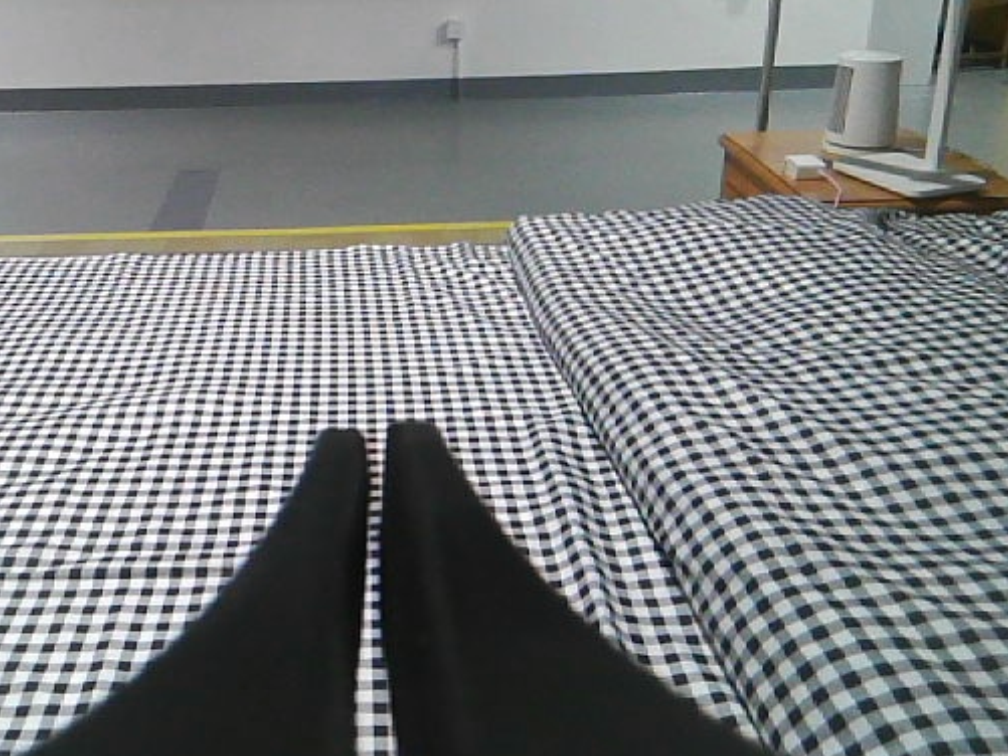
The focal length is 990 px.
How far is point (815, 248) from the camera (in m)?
1.241
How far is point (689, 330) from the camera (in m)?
1.088
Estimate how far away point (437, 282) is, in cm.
139.4
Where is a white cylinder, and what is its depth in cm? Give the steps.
Location: (866, 95)
Endpoints: (859, 147), (870, 51)
Size in pixels = √((870 - 859)² + (147 - 51)²) = 97 px
Real size ≈ 18.0 cm
Depth = focal length × real size / size in pixels = 990 × 18.0 / 97 = 183.7 cm
